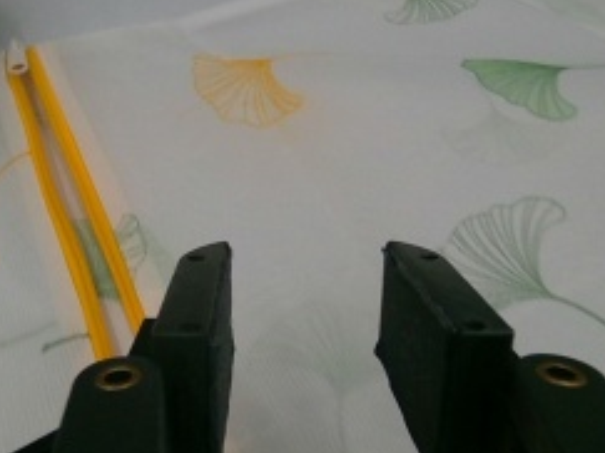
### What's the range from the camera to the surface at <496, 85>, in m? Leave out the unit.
0.245

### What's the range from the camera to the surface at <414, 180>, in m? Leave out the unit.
0.206

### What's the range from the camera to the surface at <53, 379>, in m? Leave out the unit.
0.154

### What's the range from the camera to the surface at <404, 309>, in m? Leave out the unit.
0.089

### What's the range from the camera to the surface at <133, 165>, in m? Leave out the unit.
0.208

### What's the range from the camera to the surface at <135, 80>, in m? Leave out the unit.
0.241

